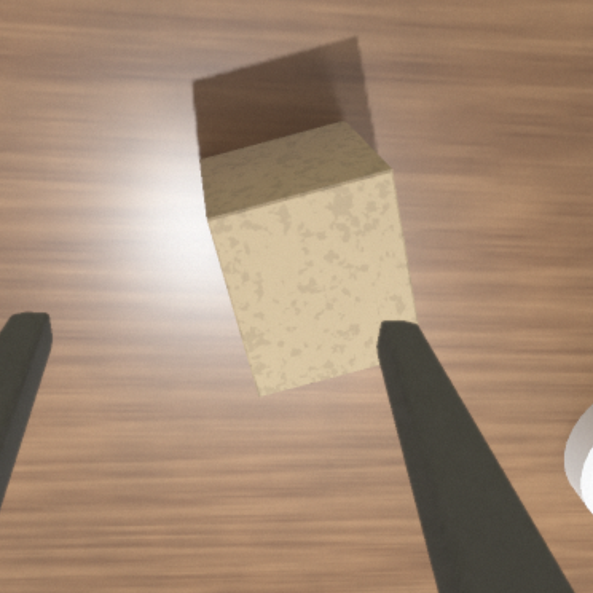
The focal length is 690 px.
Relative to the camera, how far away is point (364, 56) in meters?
0.275

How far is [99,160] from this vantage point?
0.905 feet

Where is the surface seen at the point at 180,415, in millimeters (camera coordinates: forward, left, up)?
(341, 57, -58)

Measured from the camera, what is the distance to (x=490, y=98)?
292mm

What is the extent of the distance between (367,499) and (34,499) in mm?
174

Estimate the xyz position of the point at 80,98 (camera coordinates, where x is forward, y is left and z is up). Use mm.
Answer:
(263, 86, 79)

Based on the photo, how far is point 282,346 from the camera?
24.9 cm

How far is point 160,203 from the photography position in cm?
28.9

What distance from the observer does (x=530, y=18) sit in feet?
0.914

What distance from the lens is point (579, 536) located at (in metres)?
0.423

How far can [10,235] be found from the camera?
284 millimetres
